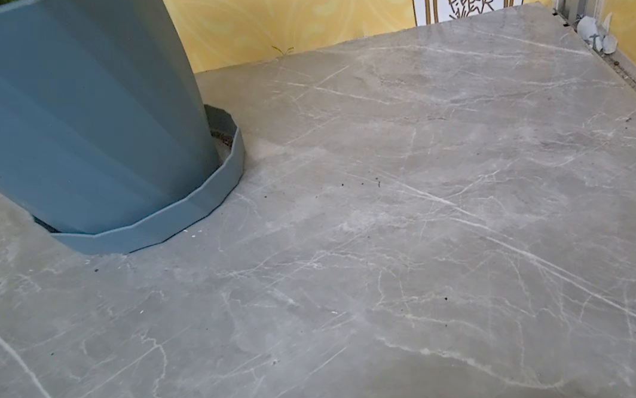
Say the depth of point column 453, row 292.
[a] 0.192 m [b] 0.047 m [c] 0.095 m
a

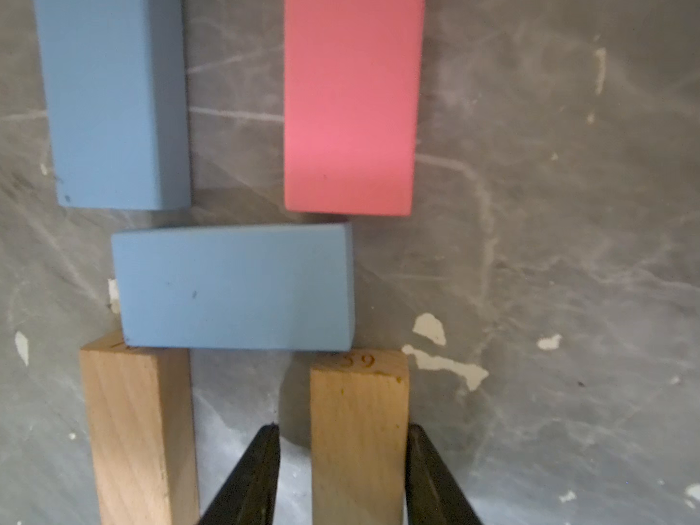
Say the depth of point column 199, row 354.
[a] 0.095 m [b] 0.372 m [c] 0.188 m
a

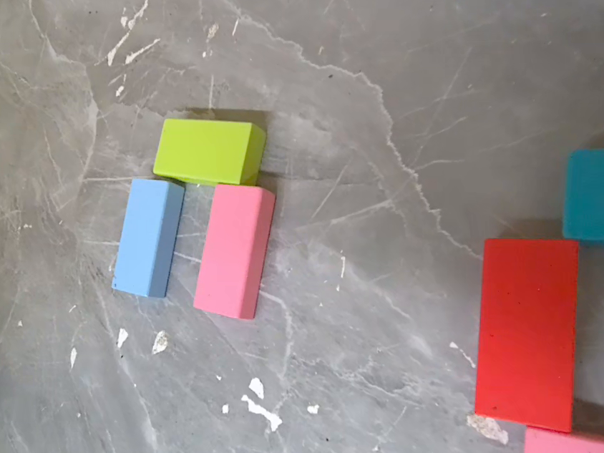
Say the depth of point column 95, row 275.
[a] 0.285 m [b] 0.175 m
a

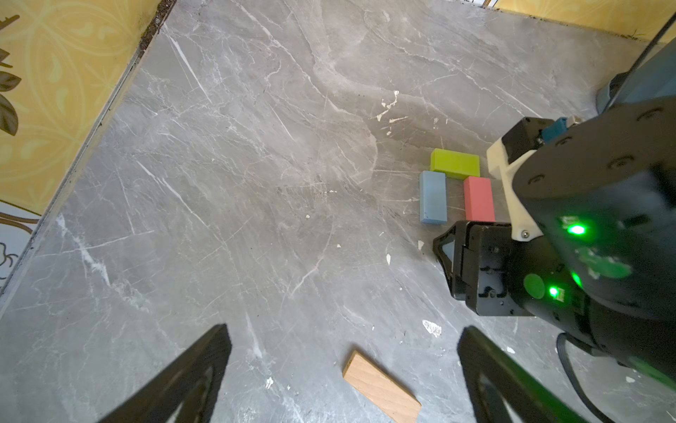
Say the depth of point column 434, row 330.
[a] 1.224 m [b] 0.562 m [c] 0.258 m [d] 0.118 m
c

